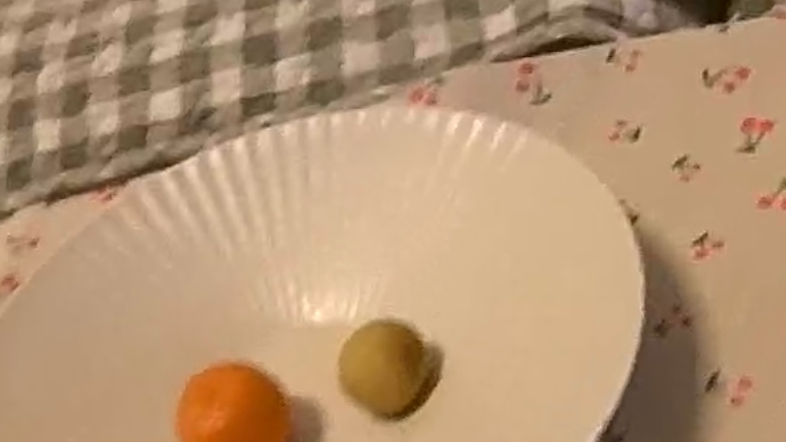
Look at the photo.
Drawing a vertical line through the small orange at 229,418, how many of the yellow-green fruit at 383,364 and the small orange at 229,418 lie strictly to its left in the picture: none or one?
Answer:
None
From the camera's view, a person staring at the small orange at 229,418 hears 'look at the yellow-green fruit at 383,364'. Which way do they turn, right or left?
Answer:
Right
